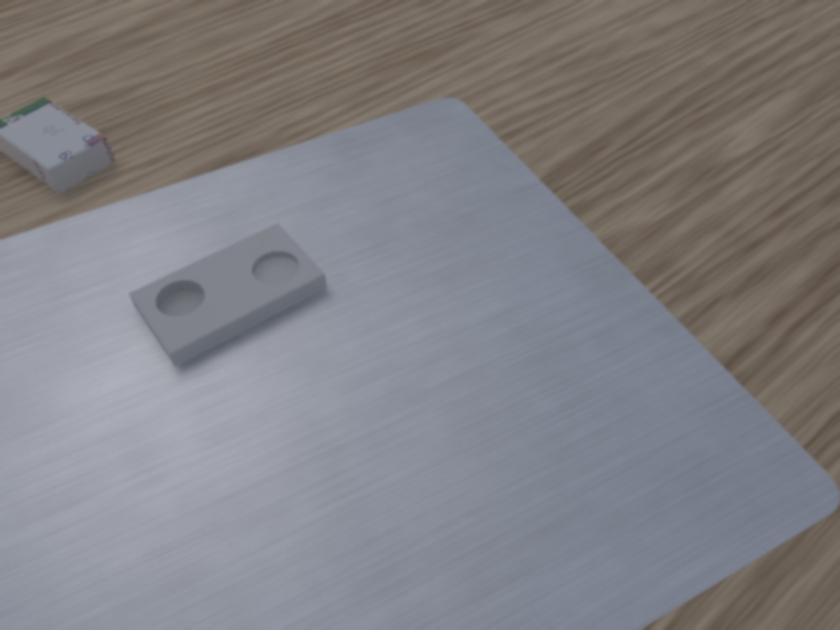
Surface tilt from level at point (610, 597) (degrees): 0°
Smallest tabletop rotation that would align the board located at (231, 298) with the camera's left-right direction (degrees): 36°
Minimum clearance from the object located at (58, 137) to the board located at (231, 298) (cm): 9.4 cm
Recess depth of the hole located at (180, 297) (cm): 0.6 cm
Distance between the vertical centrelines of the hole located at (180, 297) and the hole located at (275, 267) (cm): 4.3 cm
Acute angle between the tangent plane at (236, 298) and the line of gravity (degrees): 90°
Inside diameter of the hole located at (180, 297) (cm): 2.1 cm
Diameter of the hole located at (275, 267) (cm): 2.1 cm
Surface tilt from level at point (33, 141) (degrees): 0°
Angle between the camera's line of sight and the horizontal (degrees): 50°
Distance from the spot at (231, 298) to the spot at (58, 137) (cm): 14.9 cm
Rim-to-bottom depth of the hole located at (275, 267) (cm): 0.4 cm
